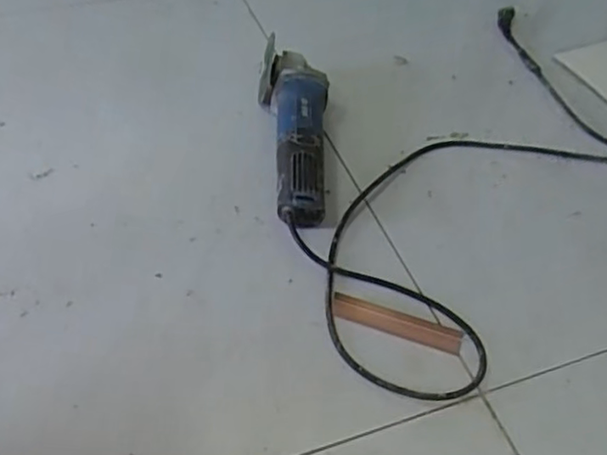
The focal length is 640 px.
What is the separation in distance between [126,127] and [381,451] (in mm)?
499

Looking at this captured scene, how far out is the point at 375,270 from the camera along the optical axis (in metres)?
0.674

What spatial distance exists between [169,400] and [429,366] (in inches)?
9.66

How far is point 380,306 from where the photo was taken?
0.654m

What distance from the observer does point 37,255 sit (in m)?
0.664

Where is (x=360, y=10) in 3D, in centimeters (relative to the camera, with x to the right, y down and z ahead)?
(9.7, -37.0, 108.6)

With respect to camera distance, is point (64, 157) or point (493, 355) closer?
point (493, 355)

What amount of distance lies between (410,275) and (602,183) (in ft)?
0.894

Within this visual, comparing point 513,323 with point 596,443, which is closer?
point 596,443

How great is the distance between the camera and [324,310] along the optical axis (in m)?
0.655

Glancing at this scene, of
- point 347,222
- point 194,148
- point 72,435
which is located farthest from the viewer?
point 194,148

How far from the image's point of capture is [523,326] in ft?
2.095

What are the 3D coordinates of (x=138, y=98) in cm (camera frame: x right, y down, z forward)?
(-22.1, -17.2, 83.9)

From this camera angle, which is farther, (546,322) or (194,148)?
(194,148)

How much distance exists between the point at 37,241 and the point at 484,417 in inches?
19.08

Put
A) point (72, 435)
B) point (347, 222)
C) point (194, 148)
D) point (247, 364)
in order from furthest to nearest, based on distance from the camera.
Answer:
point (194, 148)
point (347, 222)
point (247, 364)
point (72, 435)

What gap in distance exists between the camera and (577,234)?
717 mm

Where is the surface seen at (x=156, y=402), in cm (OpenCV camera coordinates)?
(-13.6, 16.2, 58.4)

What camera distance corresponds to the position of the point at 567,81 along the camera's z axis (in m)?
0.854

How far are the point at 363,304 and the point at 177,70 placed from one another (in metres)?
0.455

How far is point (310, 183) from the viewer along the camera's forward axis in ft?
2.261

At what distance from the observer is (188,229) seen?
0.707 m

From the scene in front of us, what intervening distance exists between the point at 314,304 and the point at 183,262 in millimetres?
149
